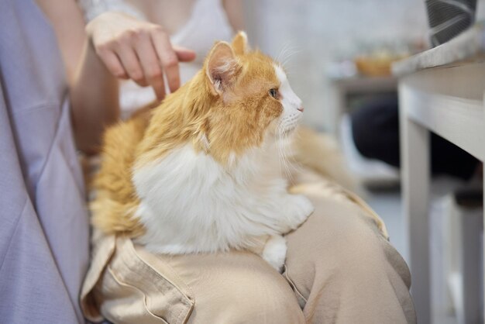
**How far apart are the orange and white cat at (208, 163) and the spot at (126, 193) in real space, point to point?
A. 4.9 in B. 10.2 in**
A.

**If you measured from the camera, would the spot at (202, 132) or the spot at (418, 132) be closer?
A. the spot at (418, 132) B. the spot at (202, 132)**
B.

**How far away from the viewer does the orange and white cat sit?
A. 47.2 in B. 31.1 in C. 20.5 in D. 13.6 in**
B.

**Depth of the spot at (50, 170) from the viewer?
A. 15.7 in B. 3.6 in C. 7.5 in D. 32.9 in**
D.

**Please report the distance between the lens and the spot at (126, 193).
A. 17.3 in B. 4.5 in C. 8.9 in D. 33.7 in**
D.

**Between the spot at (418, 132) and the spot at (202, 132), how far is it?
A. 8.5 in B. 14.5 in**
B.

